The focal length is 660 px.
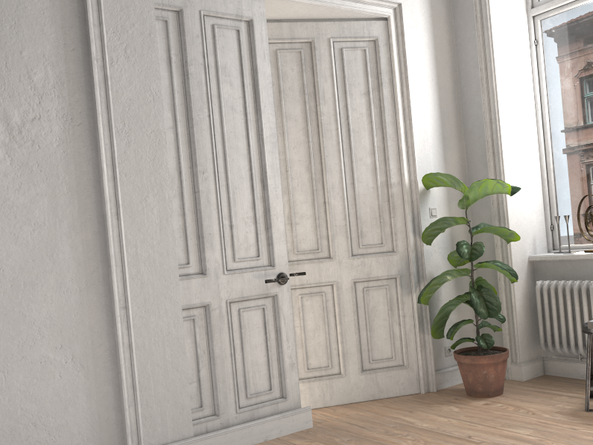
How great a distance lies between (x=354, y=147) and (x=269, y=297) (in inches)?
53.7

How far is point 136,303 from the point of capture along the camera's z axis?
3.70m

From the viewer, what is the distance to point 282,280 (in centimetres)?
419

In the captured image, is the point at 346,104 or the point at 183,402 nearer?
the point at 183,402

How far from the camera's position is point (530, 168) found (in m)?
5.23

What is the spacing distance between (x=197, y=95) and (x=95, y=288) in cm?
131

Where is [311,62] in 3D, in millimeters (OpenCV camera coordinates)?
(112, -1166, 4857)

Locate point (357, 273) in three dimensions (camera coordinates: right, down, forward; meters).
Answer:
(0.45, 0.38, 4.84)

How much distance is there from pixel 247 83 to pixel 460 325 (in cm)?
225

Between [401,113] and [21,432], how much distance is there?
3.31 metres

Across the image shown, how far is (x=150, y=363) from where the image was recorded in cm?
372

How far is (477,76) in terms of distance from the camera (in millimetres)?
5200

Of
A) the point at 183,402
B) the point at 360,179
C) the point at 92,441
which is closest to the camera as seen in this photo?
the point at 92,441

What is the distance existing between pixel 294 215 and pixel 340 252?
0.43m

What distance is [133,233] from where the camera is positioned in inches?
146

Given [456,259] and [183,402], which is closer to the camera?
[183,402]

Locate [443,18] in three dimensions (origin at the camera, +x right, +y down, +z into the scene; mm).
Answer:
(1176, -1628, 5313)

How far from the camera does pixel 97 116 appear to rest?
3606 millimetres

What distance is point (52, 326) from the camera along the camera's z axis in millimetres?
3432

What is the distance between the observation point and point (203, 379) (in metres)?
3.93

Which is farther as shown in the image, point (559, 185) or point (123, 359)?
point (559, 185)

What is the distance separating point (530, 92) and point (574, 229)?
114cm

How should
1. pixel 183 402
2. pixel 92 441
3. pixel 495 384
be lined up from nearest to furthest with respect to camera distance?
pixel 92 441 < pixel 183 402 < pixel 495 384
